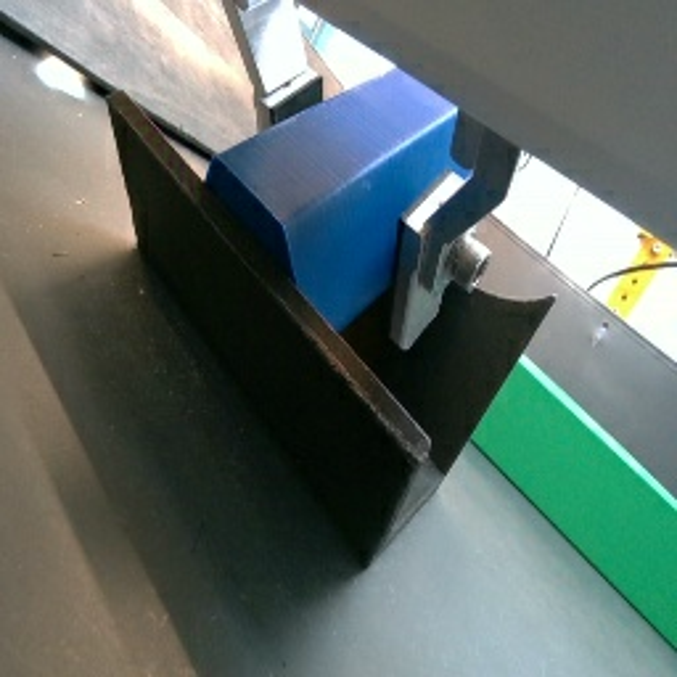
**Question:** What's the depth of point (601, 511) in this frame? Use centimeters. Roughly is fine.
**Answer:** Depth: 24 centimeters.

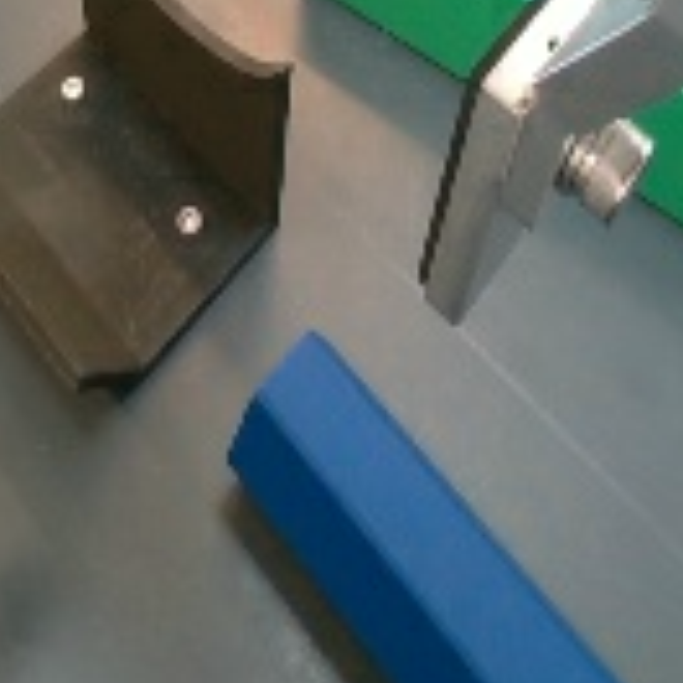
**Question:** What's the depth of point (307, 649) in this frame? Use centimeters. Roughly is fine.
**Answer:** Depth: 28 centimeters.

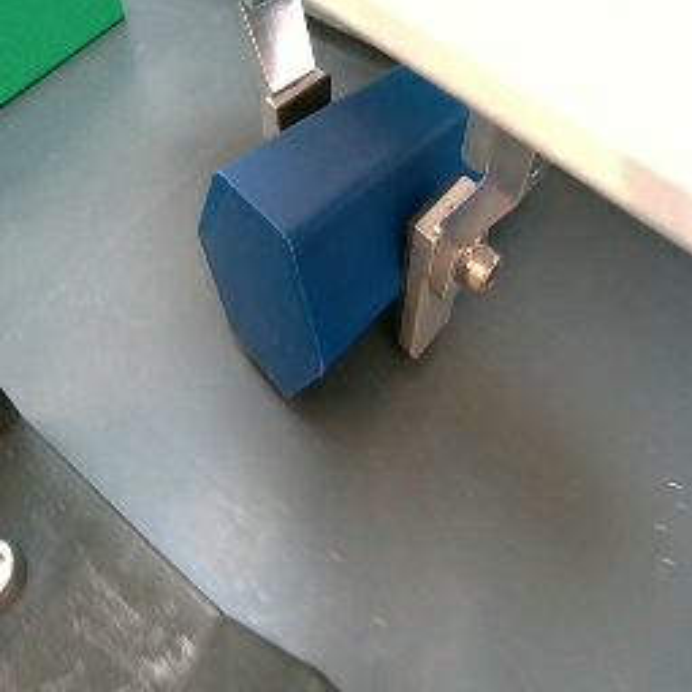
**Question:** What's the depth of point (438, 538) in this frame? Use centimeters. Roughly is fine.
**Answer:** Depth: 11 centimeters.

